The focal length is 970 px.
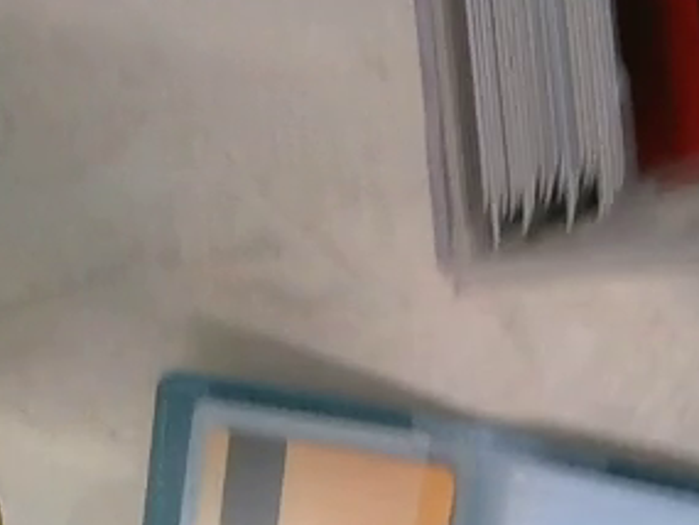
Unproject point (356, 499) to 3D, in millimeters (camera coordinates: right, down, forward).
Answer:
(2, 53, 213)

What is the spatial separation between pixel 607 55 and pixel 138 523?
172mm

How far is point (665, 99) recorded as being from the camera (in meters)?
0.14

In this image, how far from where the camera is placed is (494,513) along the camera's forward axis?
0.650 feet

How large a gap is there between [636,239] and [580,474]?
0.160 feet

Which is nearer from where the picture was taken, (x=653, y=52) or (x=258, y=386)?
(x=653, y=52)

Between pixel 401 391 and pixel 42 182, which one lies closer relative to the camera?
pixel 401 391

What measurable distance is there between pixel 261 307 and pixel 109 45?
0.08 meters

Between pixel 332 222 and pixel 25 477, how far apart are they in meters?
0.12

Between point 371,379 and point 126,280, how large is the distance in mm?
72

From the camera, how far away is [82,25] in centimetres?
25.3

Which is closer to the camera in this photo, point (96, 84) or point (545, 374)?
point (545, 374)

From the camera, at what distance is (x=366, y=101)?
21.4cm

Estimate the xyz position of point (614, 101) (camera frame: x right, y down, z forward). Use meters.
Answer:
(0.037, -0.022, 0.133)

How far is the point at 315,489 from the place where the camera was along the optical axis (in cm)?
21.9

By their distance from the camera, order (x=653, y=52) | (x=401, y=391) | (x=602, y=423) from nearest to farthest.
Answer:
(x=653, y=52)
(x=602, y=423)
(x=401, y=391)

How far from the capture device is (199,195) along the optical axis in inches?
9.28

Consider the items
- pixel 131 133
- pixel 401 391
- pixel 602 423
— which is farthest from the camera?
pixel 131 133

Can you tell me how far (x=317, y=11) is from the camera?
220mm

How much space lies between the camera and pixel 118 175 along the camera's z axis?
0.25 m

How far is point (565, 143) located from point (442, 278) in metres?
0.07

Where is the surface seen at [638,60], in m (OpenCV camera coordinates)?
(0.044, -0.030, 0.144)

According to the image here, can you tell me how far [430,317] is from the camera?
0.21 metres
